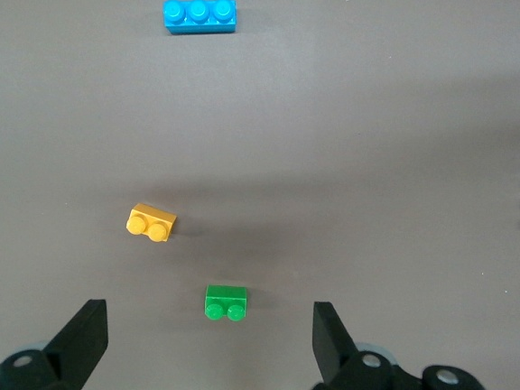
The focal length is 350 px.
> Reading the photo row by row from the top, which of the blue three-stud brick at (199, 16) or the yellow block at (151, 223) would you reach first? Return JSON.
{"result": "the blue three-stud brick"}
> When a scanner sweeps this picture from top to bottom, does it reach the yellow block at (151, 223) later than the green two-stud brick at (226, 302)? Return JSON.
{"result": "no"}
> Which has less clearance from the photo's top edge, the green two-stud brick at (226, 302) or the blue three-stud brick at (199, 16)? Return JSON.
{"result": "the blue three-stud brick"}
